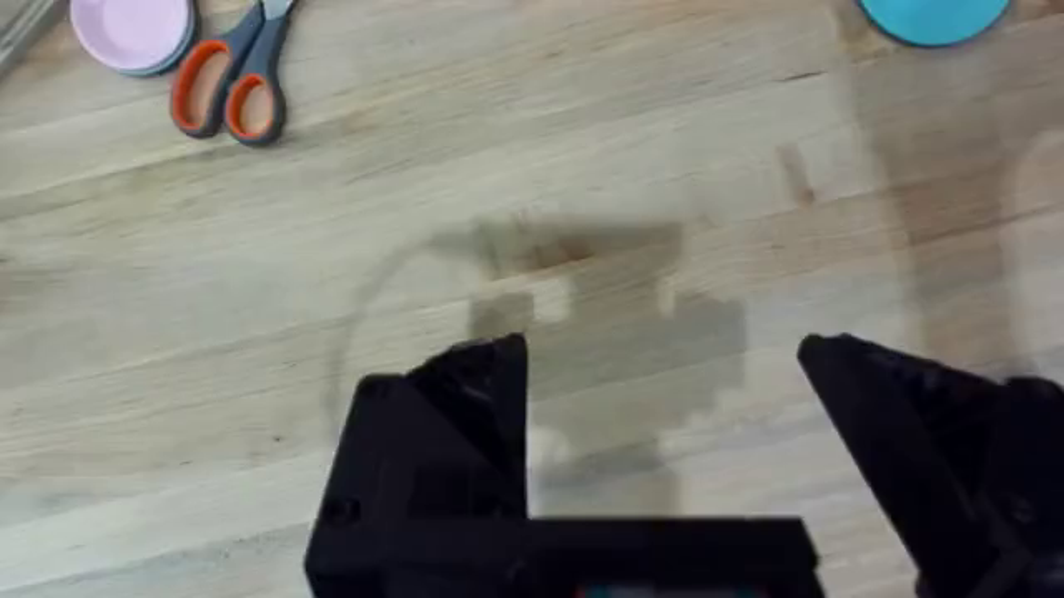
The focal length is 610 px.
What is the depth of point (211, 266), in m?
0.43
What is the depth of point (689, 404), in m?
0.43
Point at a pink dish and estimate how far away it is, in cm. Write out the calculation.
Location: (128, 27)
Opposite edges: (78, 39), (197, 39)
Apparent size = 197 - 78 = 119 px
Real size ≈ 7.8 cm
Depth = focal length · real size / apparent size = 610 · 7.8 / 119 = 40.0 cm
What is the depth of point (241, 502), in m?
0.44
